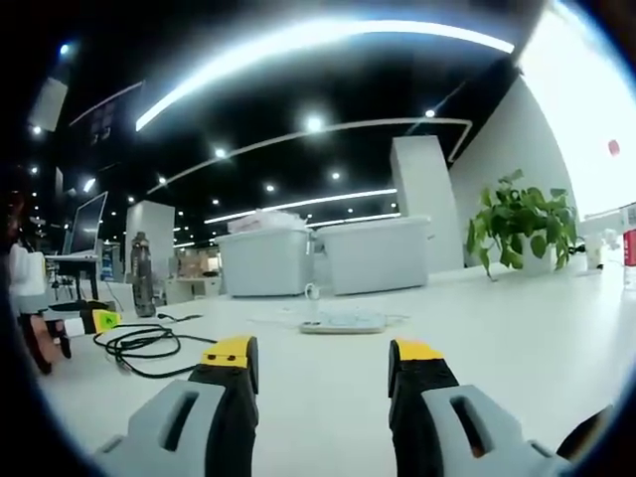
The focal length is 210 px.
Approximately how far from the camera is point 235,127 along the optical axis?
2642 mm

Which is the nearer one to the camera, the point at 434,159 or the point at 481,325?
the point at 481,325

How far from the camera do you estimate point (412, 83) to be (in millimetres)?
1971

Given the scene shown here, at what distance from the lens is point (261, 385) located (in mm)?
170

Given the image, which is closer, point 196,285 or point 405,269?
point 405,269

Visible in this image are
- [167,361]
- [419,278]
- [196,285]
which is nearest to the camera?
[167,361]

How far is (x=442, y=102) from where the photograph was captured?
2196mm

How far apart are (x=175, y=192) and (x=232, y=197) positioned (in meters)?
1.57

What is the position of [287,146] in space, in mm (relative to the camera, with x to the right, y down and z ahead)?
(-721, -1634, 3386)

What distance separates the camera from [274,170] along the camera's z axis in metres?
4.10

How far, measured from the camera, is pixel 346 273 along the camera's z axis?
0.72 m

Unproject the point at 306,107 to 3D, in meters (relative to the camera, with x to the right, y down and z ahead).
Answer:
(-0.306, -1.814, 2.472)

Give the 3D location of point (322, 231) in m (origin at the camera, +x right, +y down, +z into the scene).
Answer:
(-0.022, -0.030, 0.728)

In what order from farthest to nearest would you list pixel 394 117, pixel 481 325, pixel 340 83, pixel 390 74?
pixel 394 117 > pixel 340 83 > pixel 390 74 > pixel 481 325

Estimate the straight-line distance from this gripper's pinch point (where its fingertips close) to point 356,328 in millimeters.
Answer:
207

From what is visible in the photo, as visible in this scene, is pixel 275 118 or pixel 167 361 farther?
pixel 275 118

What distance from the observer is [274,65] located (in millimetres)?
1681

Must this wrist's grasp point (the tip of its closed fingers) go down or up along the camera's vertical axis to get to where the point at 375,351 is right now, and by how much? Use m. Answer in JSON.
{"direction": "down", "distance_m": 0.088}

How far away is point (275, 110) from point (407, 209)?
2301mm

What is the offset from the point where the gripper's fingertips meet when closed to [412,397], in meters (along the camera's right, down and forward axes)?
(0.019, 0.001, -0.073)

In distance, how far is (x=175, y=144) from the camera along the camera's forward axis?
2.58 meters

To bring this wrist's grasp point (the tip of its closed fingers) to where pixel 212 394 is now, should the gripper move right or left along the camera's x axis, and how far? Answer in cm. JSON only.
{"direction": "left", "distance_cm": 5.2}

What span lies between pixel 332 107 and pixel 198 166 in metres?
2.61

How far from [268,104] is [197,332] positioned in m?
2.88

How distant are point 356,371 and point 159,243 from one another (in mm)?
5362

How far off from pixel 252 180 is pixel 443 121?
3942mm

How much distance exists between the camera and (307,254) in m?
0.91
